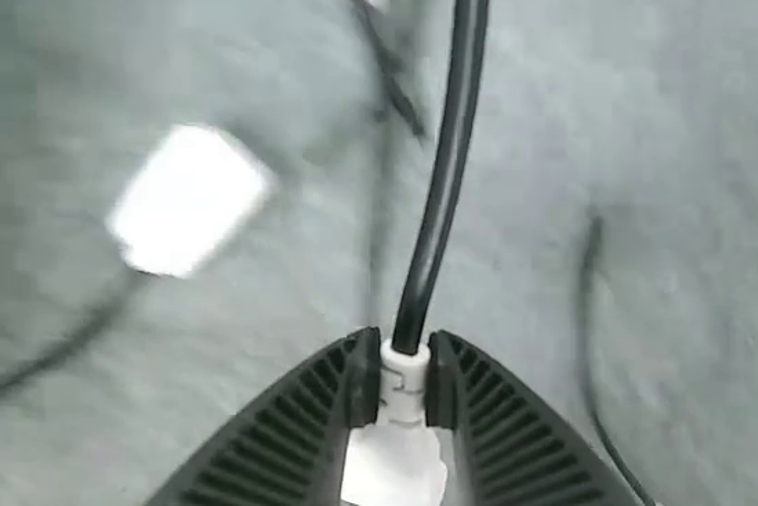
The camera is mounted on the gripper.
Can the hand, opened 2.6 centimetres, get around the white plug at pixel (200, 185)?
no
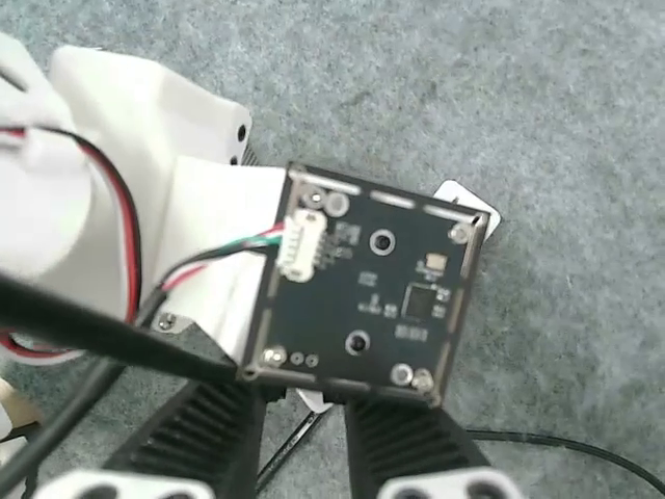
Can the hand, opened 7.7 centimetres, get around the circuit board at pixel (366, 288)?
yes
